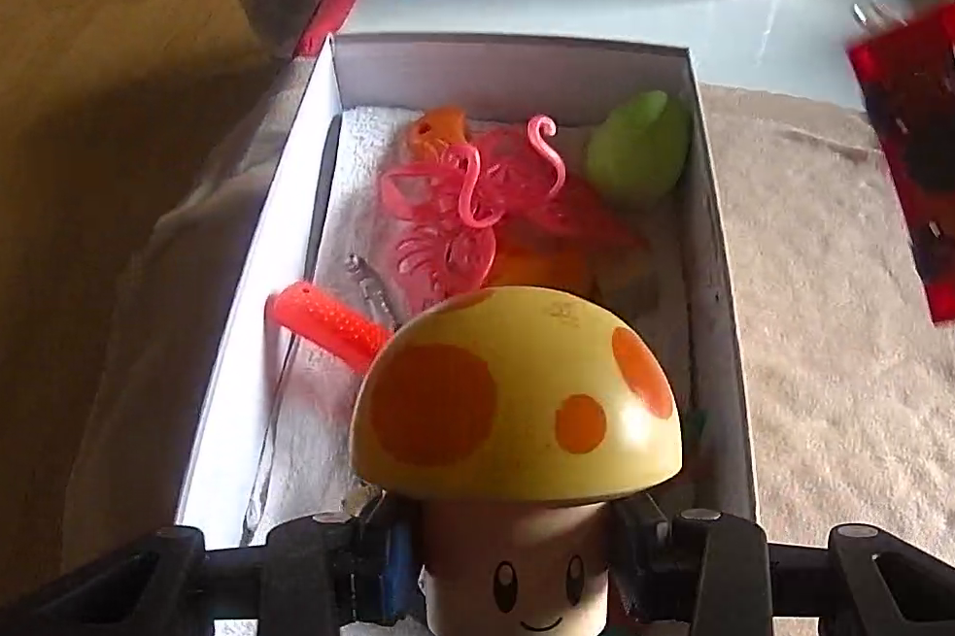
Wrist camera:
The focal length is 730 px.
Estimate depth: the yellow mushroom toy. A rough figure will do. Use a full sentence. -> The estimated depth of the yellow mushroom toy from the camera is 0.11 m.
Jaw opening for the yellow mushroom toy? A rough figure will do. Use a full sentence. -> From the image, the width of the yellow mushroom toy is estimated at 0.05 m.
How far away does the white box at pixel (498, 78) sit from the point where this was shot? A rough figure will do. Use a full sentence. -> The camera sees the white box at pixel (498, 78) at a depth of 0.39 m.
